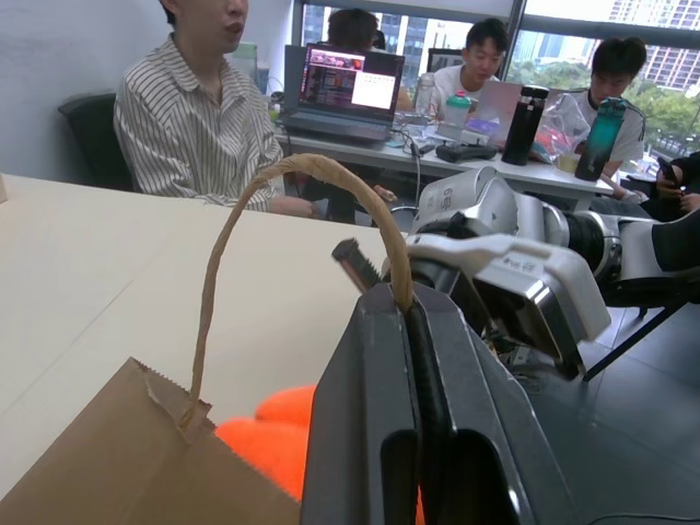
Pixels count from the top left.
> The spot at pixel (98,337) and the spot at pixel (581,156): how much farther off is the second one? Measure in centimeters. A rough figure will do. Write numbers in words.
Sixty-four centimetres
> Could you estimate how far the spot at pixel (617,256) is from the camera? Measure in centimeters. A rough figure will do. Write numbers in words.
Thirty-four centimetres
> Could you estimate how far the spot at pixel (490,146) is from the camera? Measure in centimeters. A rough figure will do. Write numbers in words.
One hundred twenty-one centimetres
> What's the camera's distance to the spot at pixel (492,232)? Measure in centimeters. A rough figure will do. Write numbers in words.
Twenty-five centimetres
